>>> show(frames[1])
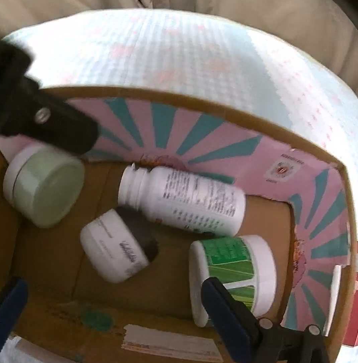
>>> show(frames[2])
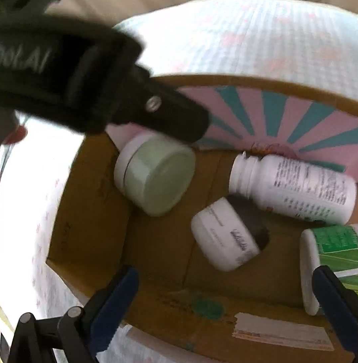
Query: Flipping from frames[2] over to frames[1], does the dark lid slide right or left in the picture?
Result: left
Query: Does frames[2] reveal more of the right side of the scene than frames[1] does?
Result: no
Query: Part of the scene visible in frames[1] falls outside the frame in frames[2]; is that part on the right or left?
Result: right
